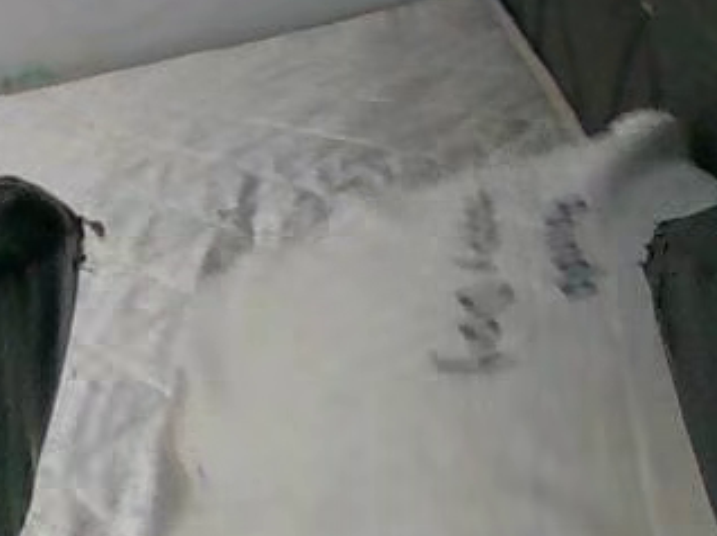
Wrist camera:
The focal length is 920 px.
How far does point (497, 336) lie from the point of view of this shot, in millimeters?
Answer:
375 millimetres
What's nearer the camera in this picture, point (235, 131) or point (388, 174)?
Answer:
point (388, 174)
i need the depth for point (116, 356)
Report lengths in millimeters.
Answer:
726 millimetres
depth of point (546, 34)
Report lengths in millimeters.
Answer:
968 millimetres
